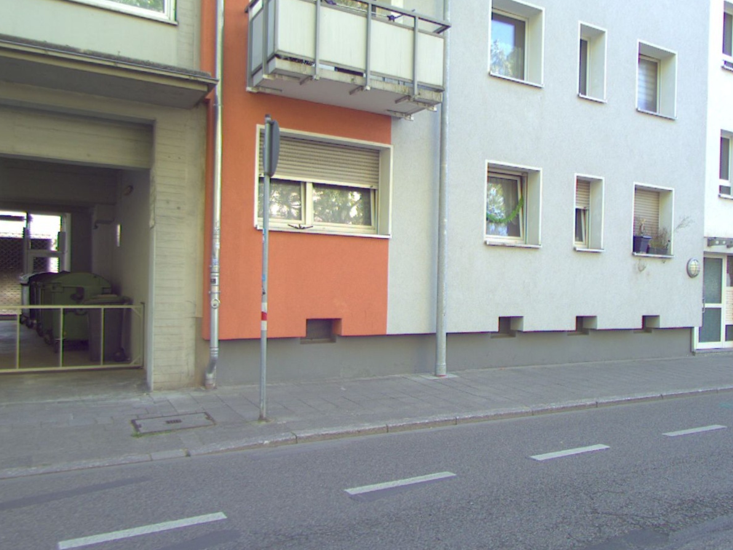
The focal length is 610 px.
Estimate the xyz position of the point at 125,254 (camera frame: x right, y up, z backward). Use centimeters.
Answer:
(-430, 35, -1077)

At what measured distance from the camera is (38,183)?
38.1 ft

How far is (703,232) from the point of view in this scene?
13330mm

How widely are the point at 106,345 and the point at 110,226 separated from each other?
11.1 feet

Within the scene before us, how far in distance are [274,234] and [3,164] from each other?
6.44 metres

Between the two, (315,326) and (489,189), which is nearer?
(315,326)

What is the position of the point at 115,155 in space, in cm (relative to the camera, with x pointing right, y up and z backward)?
(-331, 151, -800)

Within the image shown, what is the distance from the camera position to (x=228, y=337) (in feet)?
26.9

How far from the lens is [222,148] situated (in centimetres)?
797

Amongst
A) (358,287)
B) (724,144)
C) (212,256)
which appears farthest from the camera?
(724,144)

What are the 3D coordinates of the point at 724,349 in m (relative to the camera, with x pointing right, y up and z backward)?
(7.98, -1.61, -13.53)

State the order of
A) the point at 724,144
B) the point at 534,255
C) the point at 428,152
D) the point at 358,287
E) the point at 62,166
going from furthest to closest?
the point at 724,144 > the point at 62,166 > the point at 534,255 > the point at 428,152 > the point at 358,287

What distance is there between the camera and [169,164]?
25.6 ft

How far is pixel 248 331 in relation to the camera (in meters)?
8.18

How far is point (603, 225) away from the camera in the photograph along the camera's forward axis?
11673 millimetres

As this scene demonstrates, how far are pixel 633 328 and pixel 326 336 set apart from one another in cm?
694

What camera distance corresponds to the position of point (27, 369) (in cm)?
855

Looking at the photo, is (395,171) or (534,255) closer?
(395,171)

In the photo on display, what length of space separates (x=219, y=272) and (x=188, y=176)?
1.28m

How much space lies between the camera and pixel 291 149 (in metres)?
8.77

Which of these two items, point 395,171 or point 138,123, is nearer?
point 138,123

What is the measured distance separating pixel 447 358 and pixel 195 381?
4.17m

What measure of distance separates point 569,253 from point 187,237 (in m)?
6.94
